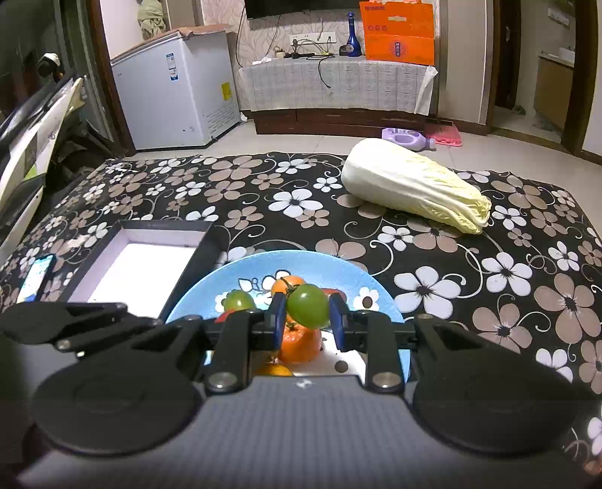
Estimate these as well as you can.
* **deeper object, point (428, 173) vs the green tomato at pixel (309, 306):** Point (428, 173)
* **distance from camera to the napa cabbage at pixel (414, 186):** 32 cm
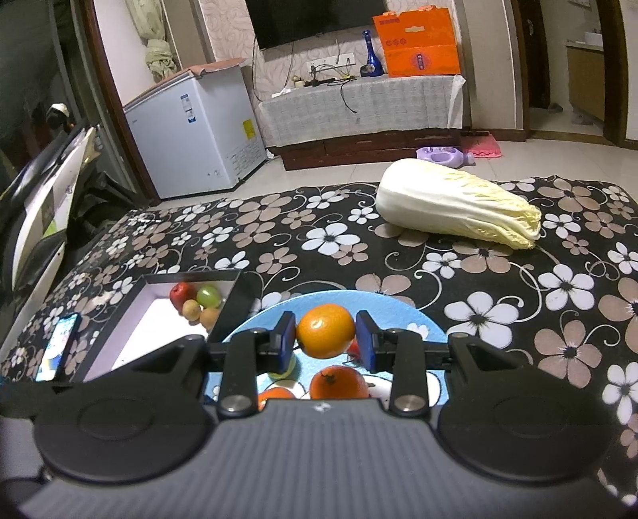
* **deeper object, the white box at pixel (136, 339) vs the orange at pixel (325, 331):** The white box
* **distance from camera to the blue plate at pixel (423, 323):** 22 cm
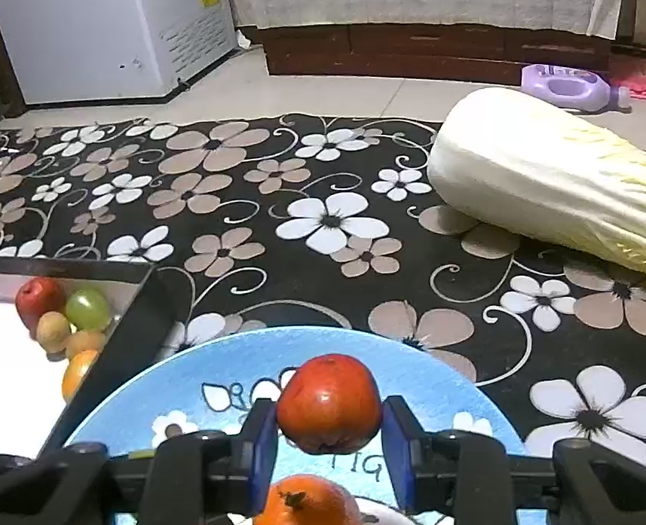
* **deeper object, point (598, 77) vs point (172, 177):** Point (598, 77)
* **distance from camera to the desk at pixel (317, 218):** 39 cm
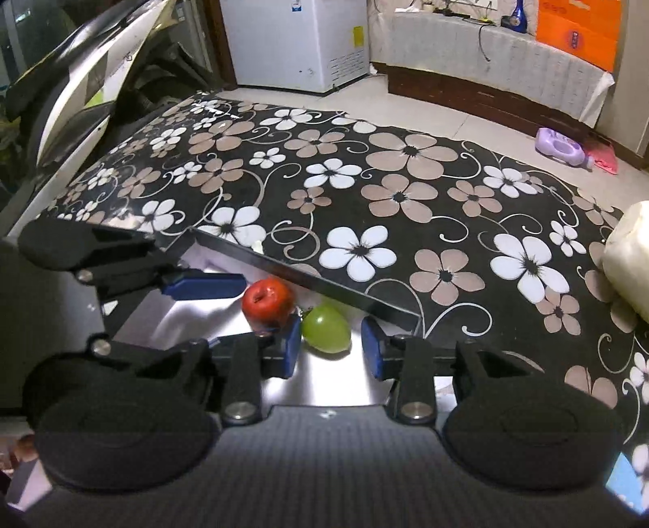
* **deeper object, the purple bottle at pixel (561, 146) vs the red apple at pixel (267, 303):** The purple bottle
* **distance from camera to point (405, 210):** 26 cm
